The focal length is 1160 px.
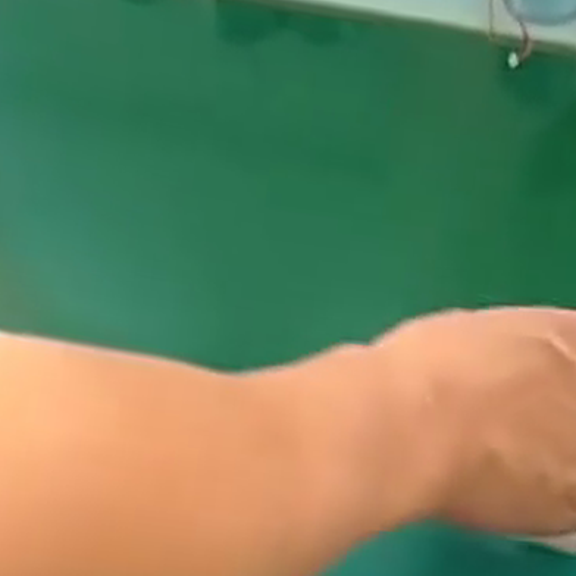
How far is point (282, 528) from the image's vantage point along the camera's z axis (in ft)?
0.81

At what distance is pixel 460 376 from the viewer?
38.7 cm

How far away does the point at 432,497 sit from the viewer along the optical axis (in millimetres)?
367

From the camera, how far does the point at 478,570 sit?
0.49m

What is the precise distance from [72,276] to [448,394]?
688 mm

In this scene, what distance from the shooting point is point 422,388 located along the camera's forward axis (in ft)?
1.21

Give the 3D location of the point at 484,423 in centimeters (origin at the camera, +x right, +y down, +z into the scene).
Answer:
(6.6, 4.6, 38.6)

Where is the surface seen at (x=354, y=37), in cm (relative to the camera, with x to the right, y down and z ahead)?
(5.1, -18.3, 86.9)

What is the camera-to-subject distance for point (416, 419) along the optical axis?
0.36 meters

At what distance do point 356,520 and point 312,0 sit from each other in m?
0.57

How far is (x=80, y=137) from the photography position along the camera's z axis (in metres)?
0.99

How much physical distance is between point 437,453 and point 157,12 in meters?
0.61

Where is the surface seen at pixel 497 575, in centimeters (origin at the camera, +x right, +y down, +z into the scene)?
(9.1, 12.5, 49.1)

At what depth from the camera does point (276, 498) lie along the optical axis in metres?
0.25

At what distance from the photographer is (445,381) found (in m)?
0.38
